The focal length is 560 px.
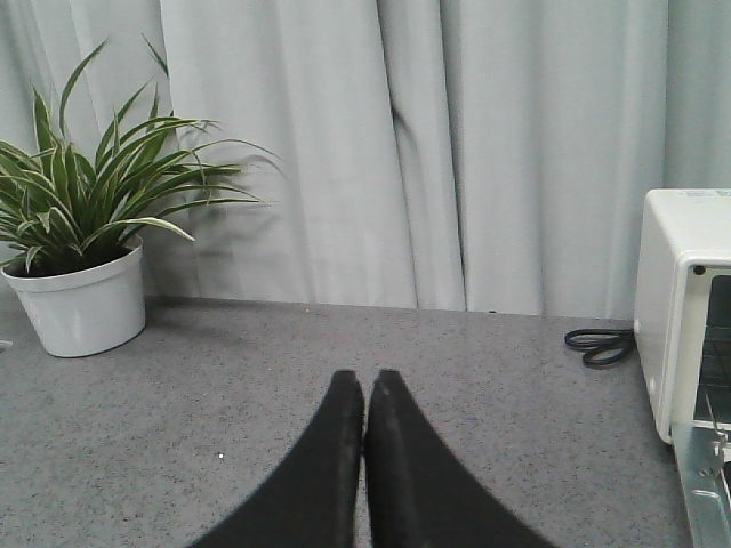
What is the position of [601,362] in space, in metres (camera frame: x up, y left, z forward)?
(-0.131, -0.277, 0.669)

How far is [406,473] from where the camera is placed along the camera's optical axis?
7.6 centimetres

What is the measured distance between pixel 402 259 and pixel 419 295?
6.4 cm

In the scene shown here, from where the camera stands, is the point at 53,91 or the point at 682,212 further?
the point at 53,91

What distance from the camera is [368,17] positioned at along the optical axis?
2.386 feet

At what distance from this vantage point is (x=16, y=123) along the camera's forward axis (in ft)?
3.140

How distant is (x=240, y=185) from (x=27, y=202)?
0.913 feet

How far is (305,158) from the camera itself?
828 mm

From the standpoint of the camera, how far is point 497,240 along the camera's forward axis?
777 millimetres

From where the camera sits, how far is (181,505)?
52.6cm

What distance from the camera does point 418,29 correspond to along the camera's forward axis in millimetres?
715

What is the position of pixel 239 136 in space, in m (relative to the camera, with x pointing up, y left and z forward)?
(0.169, 0.187, 0.832)

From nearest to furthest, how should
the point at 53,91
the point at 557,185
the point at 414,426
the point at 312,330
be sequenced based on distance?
the point at 414,426
the point at 557,185
the point at 312,330
the point at 53,91

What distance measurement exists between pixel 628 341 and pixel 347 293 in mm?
402

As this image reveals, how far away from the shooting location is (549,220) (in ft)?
2.478

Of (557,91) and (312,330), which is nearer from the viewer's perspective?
(557,91)

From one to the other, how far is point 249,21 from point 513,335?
0.552 metres

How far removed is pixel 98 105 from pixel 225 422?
55.5 cm

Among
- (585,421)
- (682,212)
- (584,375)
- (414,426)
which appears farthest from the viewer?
(584,375)

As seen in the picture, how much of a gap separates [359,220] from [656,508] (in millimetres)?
512

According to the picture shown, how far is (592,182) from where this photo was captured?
720 mm

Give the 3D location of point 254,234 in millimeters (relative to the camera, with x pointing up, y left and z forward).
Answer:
(26, 178, 892)
